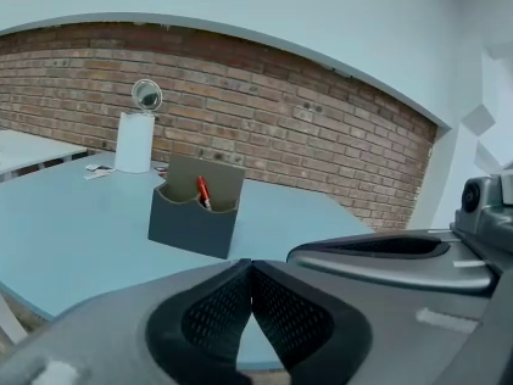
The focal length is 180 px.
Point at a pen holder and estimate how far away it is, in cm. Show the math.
Position in the image: (180, 224)
Edge pixels: (152, 196), (237, 214)
Apparent size = sqrt((237 - 152)**2 + (214 - 196)**2) = 87 px
Real size ~ 15.6 cm
Distance = focal length * real size / apparent size = 180 * 15.6 / 87 = 32.3 cm
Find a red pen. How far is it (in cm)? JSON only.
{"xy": [200, 180], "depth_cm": 34.7}
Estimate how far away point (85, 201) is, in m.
0.354
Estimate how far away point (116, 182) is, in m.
0.502
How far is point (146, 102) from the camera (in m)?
0.673
